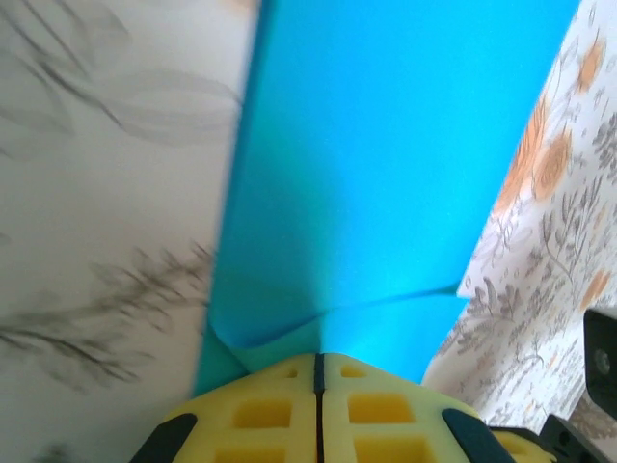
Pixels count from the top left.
Which is further into the scene, the surface at (x=451, y=208) or the surface at (x=392, y=384)? Use a full sentence.
Depth comparison of the surface at (x=451, y=208) and the surface at (x=392, y=384): the farther is the surface at (x=451, y=208).
how far between the surface at (x=322, y=231) and the surface at (x=105, y=363)
Use a full sentence.
In the real scene, the surface at (x=322, y=231) and the surface at (x=105, y=363) are separated by 0.046 m, point to point.
Looking at this photo, what's the depth of the surface at (x=433, y=403)? Use a full sentence.
The estimated depth of the surface at (x=433, y=403) from the camera is 0.065 m.
Estimate the distance between the camera and the surface at (x=261, y=281). Use a full sentence.
The scene depth at the surface at (x=261, y=281) is 0.074 m.
